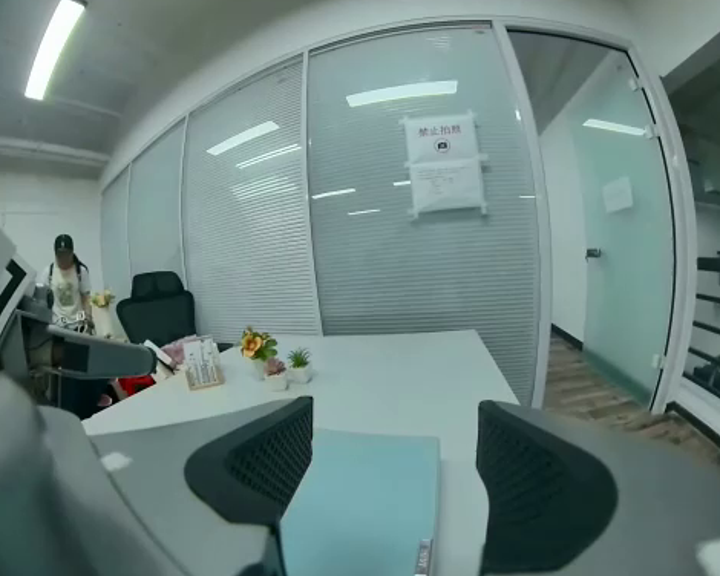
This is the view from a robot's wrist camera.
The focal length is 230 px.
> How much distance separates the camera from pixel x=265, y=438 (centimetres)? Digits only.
6.5
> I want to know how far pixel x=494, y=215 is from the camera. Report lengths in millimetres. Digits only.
871
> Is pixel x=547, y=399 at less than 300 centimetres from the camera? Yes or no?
yes
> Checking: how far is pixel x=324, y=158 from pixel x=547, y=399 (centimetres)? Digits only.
203.0
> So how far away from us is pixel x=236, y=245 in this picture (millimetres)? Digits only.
1314
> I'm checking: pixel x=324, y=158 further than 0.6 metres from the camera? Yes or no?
yes
